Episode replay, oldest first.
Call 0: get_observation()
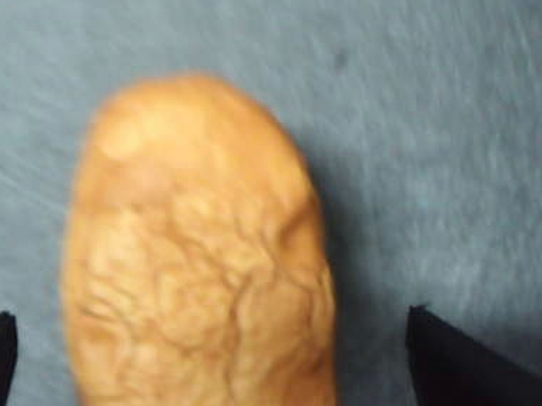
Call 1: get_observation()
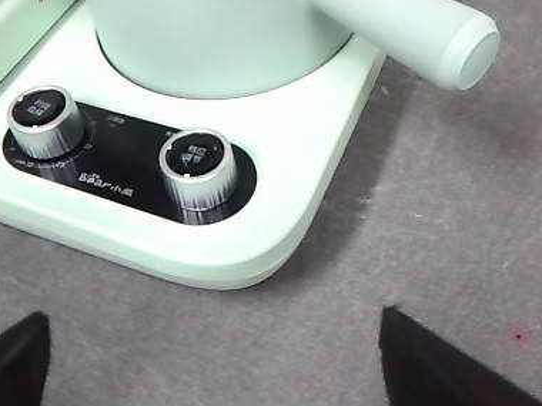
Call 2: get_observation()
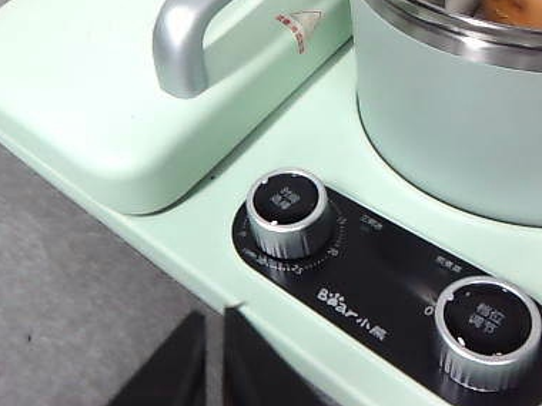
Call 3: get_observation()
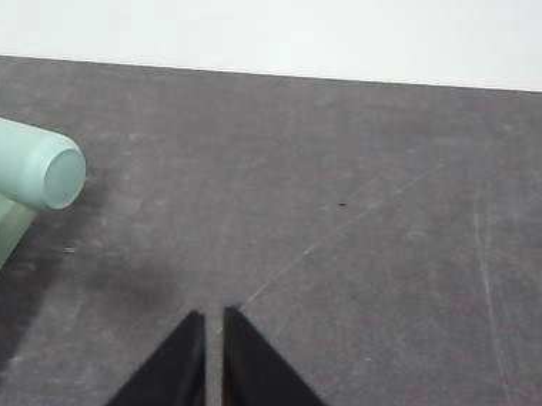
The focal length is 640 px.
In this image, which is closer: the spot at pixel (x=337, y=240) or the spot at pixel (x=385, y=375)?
the spot at pixel (x=385, y=375)

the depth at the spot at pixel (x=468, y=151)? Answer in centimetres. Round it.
58 centimetres

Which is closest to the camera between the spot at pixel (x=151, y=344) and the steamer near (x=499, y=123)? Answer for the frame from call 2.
the steamer near (x=499, y=123)

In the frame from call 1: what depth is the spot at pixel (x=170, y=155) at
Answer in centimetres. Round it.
28 centimetres

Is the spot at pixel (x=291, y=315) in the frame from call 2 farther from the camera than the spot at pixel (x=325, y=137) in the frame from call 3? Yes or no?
no

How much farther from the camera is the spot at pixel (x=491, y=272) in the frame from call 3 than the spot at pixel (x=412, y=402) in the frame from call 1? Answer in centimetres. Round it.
31 centimetres

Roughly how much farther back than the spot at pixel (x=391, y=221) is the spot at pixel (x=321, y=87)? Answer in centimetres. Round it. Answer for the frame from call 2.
5 centimetres

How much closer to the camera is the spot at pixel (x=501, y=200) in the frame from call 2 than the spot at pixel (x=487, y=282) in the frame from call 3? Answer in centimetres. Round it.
15 centimetres

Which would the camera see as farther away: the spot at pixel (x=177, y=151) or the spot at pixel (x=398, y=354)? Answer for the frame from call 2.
the spot at pixel (x=177, y=151)

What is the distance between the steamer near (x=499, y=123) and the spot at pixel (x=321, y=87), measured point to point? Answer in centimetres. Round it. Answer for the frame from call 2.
12 centimetres

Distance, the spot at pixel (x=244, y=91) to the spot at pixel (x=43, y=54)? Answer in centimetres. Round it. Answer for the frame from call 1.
12 centimetres

